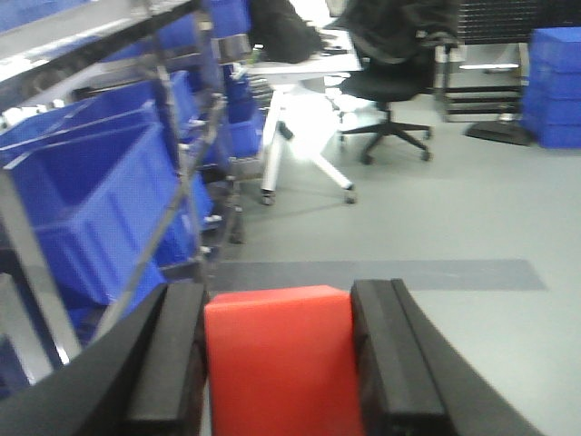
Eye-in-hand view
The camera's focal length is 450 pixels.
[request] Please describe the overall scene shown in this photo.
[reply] A gripper with dark fingers holds a red object in the foreground, above a pale grey floor. Blue bins stand by a metal frame on the left, and more blue containers are visible on the right. A black office chair and a white-topped table with wheeled legs are in the background.
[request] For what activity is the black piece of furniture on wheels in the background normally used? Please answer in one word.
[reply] Sitting
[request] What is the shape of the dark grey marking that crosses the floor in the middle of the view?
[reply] The marking is a long, straight strip.
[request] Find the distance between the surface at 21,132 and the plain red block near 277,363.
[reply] ~1.83 m.
